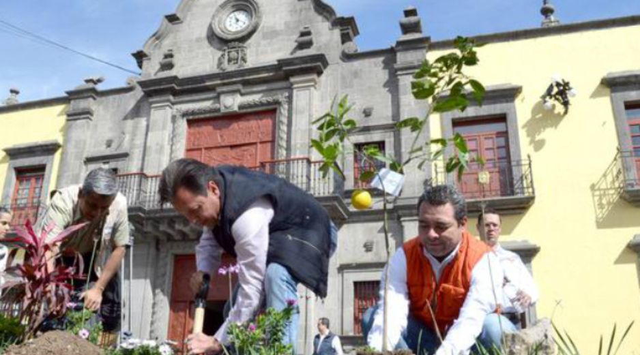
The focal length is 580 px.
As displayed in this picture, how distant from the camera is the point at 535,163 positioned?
489 inches

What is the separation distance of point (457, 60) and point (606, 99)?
10461 mm

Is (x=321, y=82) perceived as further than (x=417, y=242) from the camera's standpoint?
Yes

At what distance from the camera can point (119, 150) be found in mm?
15578

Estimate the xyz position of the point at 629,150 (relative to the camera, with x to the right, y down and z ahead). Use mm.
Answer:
(6416, -552, 11977)

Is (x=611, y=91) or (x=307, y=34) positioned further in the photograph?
(x=307, y=34)

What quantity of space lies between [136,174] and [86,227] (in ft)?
34.0

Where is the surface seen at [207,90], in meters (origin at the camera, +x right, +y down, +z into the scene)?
(-3.01, -2.34, 15.48)

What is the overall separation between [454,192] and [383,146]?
10.5m

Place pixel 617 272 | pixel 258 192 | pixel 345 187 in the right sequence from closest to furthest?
1. pixel 258 192
2. pixel 617 272
3. pixel 345 187

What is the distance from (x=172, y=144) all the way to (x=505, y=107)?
27.5ft

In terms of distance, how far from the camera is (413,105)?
13.4m

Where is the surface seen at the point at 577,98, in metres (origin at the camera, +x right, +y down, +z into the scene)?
(5.67, -1.74, 12.71)

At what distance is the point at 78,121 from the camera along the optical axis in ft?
53.7

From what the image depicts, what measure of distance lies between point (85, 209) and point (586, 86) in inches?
463

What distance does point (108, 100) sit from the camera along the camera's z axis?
16578mm

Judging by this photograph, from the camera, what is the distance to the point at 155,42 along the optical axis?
17.0 m

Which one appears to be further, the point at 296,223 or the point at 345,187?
the point at 345,187

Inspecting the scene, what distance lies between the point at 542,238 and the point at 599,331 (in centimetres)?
203

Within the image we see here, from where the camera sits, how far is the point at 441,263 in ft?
10.6

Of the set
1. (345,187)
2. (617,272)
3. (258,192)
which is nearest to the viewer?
(258,192)

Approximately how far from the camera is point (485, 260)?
3174mm

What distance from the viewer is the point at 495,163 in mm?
12672
